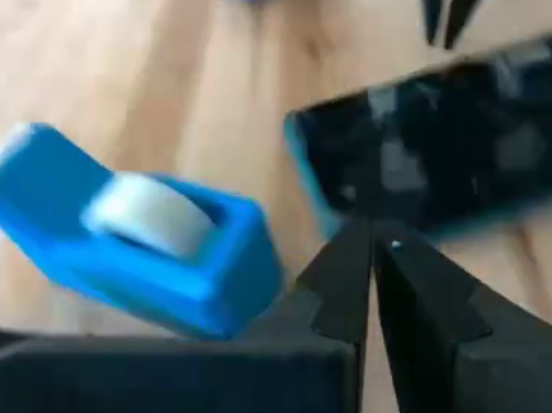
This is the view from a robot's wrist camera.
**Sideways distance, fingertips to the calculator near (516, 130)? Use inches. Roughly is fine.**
Best guess: 4 inches to the right.

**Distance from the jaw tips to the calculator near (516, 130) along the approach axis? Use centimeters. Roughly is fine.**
Roughly 16 centimeters.

